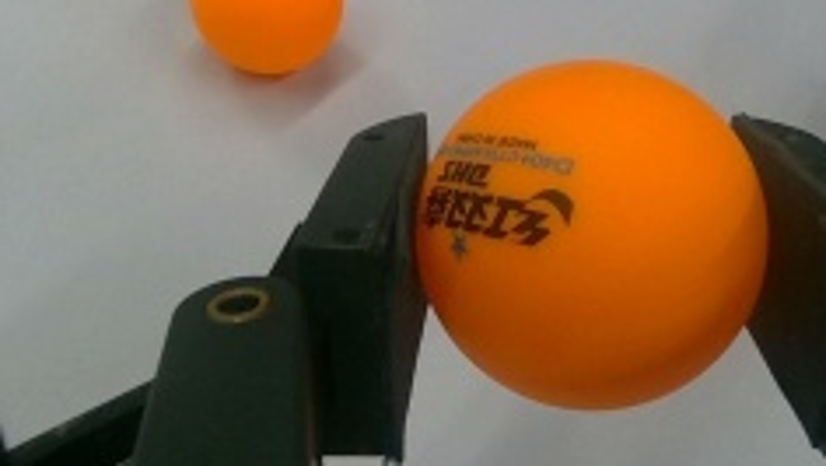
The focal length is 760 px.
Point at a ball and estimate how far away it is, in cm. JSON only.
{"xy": [589, 233], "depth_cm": 8.0}
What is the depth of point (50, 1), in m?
0.217
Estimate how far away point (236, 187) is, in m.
0.197
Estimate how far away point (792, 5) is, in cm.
28.4
